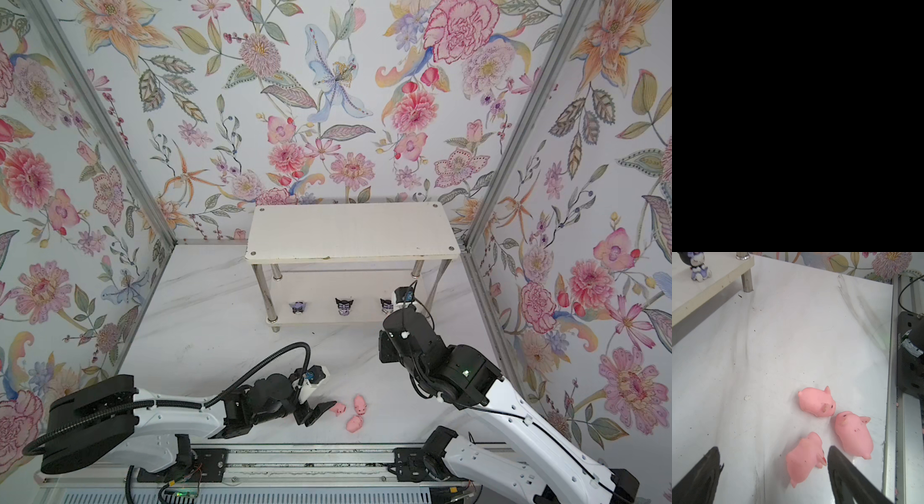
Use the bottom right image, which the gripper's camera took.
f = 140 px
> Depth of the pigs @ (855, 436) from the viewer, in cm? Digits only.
16.3
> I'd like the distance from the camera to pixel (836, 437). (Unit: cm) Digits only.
18.3
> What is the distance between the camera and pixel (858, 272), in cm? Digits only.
48.9
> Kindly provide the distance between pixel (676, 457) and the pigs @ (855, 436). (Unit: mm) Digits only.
197
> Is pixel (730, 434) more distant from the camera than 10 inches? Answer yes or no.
No.
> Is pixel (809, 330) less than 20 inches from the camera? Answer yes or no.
Yes.
